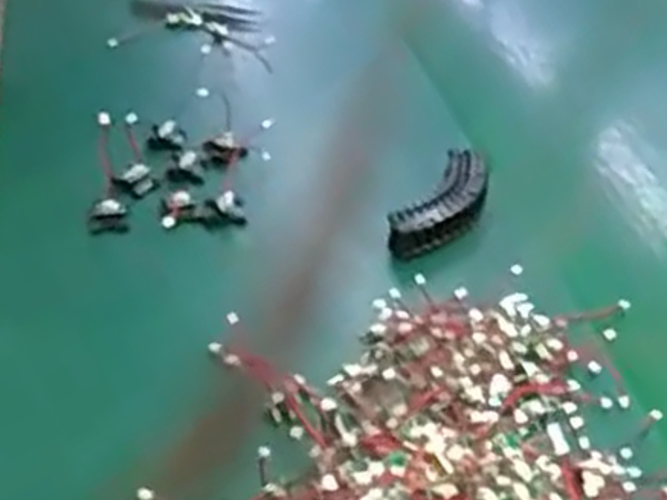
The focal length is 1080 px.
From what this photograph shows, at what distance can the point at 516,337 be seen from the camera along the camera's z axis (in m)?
0.511

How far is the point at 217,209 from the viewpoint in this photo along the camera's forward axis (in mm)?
620

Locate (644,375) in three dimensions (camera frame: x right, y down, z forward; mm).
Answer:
(373, 150, 1294)

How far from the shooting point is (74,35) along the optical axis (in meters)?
0.871

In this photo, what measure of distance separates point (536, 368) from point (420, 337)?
56 mm

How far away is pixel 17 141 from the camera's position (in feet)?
2.512

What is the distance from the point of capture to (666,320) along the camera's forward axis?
4.243 ft

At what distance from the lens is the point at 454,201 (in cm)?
59.6

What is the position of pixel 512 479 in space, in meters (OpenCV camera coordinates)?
(0.061, 0.078, 0.372)

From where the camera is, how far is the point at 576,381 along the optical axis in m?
0.510

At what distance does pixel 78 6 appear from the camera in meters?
0.913

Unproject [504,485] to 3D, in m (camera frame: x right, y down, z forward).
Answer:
(0.058, 0.079, 0.370)

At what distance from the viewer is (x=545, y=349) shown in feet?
1.691
